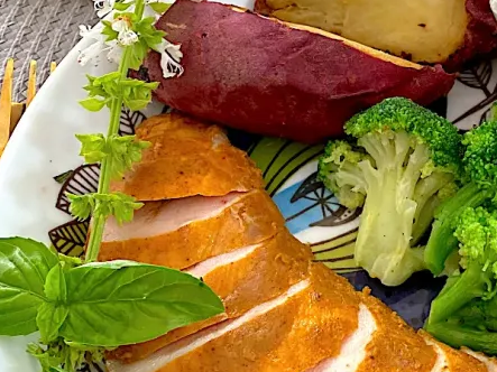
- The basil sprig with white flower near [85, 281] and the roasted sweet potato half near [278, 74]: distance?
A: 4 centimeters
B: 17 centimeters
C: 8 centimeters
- C
